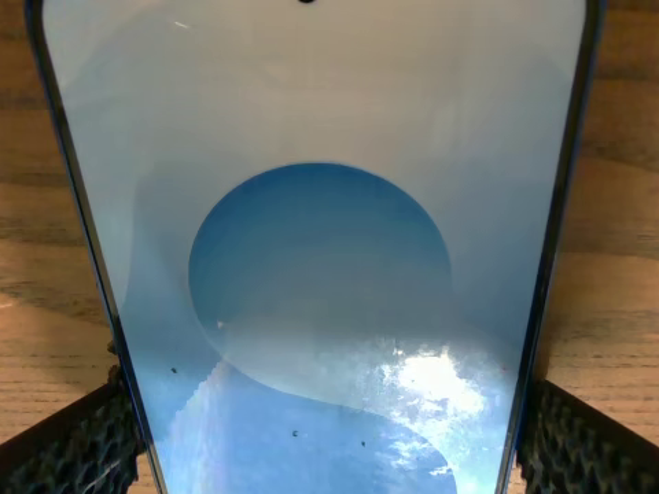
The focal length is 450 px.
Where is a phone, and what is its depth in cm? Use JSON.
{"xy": [319, 143], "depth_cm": 6.7}
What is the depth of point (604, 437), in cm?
7.0
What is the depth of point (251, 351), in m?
0.082
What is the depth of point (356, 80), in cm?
6.3
